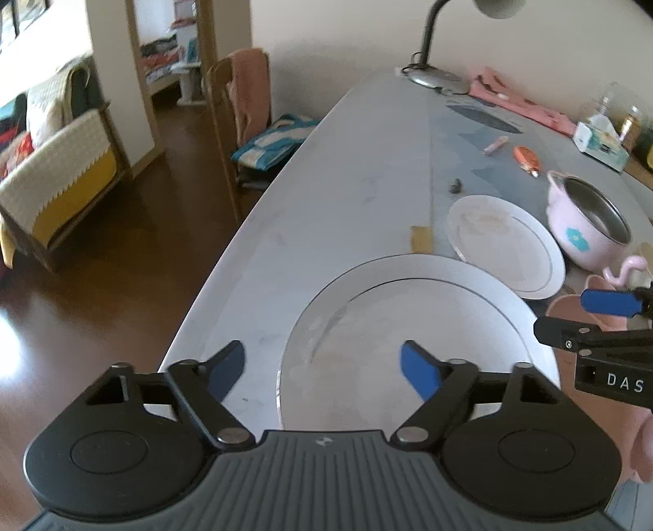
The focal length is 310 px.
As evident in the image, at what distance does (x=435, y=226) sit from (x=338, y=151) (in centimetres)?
18.5

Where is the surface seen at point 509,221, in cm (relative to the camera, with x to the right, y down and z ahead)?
(23.7, -6.4, 33.0)

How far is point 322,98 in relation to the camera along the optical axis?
41.08 inches

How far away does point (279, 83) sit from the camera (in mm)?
1033

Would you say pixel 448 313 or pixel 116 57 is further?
pixel 116 57

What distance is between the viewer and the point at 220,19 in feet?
5.821

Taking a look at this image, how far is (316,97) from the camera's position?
1045 millimetres

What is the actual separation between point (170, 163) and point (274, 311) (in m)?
1.981

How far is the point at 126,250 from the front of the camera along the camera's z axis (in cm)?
129.5

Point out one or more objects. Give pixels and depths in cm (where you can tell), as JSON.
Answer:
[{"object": "chair", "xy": [221, 102], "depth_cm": 72.7}, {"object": "small white plate", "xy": [506, 245], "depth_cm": 31.0}, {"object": "large white plate", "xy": [408, 323], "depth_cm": 23.4}, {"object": "pink pot", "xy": [588, 224]}]

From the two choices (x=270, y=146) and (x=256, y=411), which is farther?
(x=270, y=146)

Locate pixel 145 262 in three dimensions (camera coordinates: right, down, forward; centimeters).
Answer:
(-82.6, -4.5, 125.6)

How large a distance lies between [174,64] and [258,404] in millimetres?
3434

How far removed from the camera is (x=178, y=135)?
6.761ft

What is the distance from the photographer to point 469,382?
0.270 ft

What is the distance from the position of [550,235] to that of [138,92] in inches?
85.47

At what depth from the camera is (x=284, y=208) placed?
332 millimetres

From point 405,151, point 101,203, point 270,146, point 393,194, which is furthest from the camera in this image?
point 101,203
